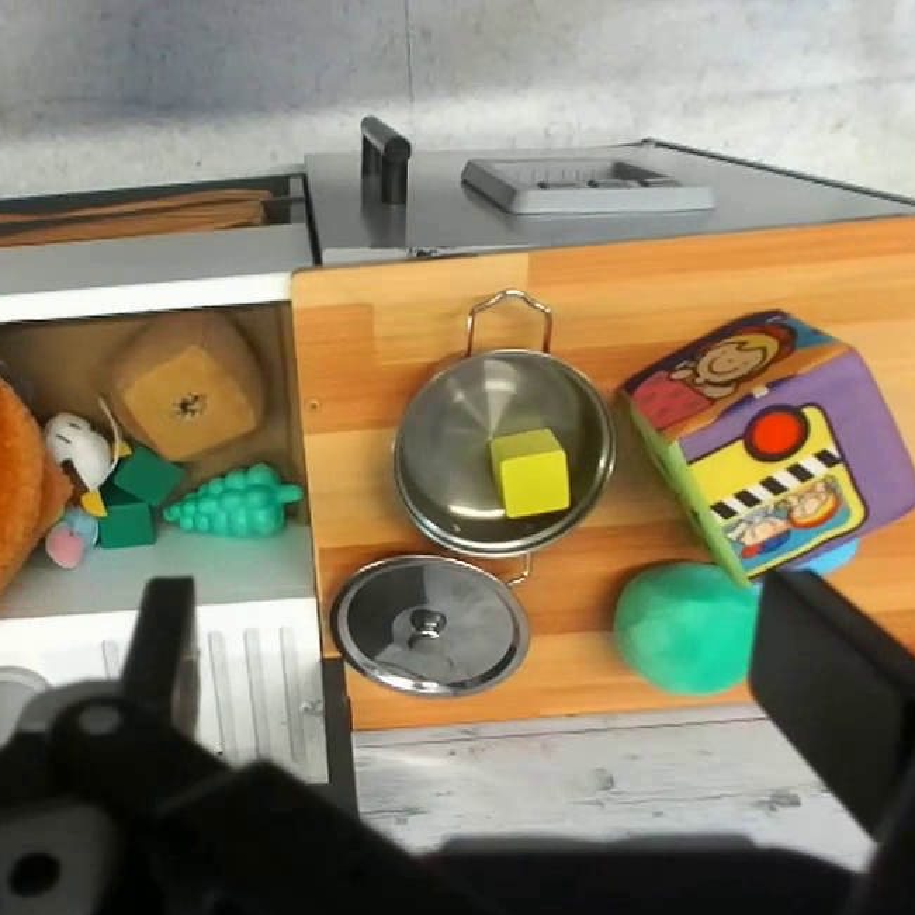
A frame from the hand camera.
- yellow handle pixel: not in the image
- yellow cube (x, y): [531, 472]
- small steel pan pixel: [454, 422]
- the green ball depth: 467 millimeters
